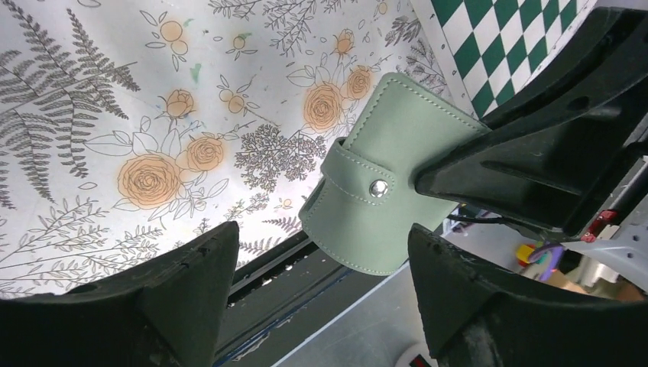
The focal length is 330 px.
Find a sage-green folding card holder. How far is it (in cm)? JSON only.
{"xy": [363, 208], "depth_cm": 17.9}
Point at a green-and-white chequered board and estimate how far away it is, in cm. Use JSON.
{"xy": [496, 38], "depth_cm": 37.9}
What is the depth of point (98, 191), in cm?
21.0
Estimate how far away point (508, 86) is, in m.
0.43
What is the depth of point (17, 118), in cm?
17.5
